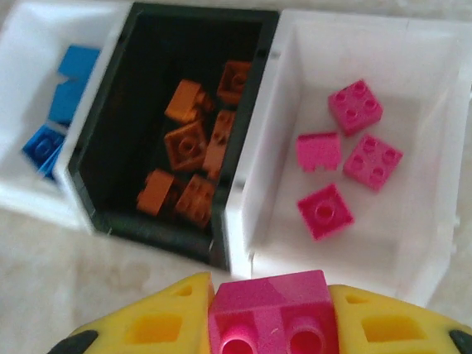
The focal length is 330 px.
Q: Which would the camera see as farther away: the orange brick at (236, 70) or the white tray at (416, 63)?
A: The orange brick
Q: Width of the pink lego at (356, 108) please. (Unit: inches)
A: About 1.3 inches
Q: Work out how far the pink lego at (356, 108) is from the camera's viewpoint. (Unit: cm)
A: About 25.0 centimetres
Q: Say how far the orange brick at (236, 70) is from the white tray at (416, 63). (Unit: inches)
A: About 5.6 inches
